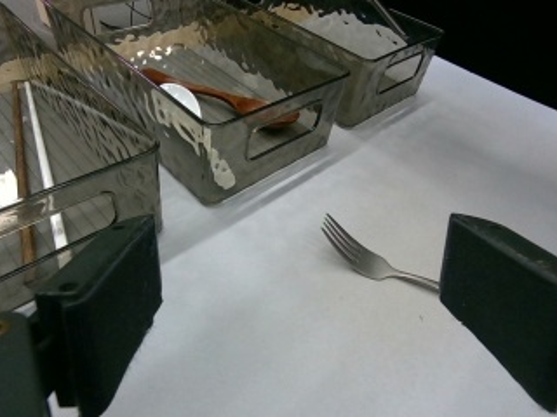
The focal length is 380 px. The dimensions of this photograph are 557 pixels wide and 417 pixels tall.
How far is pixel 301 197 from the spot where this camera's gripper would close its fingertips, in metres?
0.21

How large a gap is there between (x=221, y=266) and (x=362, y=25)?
392 millimetres

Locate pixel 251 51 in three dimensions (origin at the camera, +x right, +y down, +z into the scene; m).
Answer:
(-0.029, -0.169, 0.403)

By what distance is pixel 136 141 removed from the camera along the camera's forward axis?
0.24 metres

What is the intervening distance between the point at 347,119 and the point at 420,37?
15.2cm

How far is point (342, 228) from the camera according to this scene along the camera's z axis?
29.8 cm

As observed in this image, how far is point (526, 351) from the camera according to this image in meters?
0.07

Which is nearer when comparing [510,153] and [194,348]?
[194,348]

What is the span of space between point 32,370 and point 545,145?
527 mm

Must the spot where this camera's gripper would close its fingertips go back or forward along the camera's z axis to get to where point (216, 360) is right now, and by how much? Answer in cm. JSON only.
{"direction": "forward", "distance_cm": 10.1}

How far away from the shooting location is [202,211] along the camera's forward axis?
0.956 ft

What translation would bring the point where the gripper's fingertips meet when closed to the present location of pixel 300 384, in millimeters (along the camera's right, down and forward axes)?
(5, 92, 98)

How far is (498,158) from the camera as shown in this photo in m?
0.41

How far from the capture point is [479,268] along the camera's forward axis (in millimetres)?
82

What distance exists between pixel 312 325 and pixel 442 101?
1.200 feet

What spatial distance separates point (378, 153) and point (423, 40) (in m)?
0.14

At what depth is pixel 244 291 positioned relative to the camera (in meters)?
0.25

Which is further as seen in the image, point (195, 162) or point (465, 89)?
point (465, 89)

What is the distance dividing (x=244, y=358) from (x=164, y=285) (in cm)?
7.0

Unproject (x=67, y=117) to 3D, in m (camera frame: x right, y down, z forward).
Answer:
(-0.187, -0.081, 0.329)

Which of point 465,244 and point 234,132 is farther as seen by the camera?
point 234,132

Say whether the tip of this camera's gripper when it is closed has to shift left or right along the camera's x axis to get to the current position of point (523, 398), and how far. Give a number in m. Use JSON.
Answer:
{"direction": "right", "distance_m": 0.139}

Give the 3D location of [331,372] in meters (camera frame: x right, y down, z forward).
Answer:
(0.031, 0.096, 0.219)

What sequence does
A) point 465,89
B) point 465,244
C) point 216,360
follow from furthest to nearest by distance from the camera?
point 465,89 > point 216,360 > point 465,244

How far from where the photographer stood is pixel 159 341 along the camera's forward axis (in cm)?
21.7

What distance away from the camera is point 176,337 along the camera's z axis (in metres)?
0.22

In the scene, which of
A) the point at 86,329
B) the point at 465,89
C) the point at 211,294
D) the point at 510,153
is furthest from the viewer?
the point at 465,89
